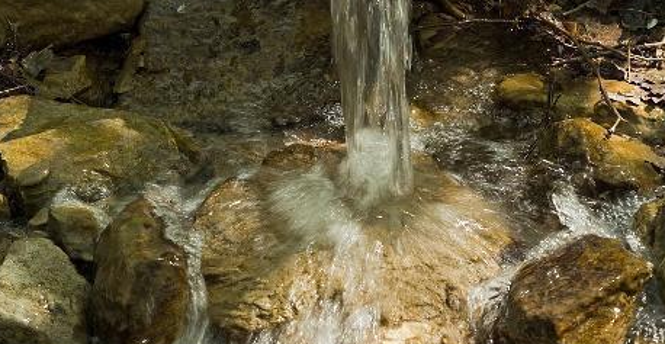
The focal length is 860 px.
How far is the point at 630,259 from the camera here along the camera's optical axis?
319 centimetres

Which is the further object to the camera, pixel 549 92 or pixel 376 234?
pixel 549 92

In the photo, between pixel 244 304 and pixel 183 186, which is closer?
pixel 244 304

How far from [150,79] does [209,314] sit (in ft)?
5.93

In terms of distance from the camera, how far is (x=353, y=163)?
3.98 meters

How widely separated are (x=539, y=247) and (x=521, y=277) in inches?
12.5

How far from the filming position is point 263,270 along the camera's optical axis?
3.43 meters

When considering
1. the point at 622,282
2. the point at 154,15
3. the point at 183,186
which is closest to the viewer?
the point at 622,282

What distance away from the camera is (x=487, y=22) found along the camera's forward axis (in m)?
4.64

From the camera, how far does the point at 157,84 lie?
466cm

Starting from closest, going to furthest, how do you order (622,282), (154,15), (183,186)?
(622,282) → (183,186) → (154,15)

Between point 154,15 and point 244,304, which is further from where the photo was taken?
point 154,15

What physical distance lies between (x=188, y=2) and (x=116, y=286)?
2248mm

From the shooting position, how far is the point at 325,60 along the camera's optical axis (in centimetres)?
476

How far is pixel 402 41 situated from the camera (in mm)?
4233

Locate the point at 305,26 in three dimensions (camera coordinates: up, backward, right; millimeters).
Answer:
(829, -4869, -154)

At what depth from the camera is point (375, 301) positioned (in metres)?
3.34

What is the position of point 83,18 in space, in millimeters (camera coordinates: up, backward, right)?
(850, -4658, -1376)

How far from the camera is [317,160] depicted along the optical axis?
405cm

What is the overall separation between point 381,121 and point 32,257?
169 cm

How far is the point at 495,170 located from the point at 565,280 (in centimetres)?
98

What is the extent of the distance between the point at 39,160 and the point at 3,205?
0.26 meters

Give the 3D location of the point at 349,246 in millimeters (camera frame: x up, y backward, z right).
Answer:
(-304, -3523, 68)
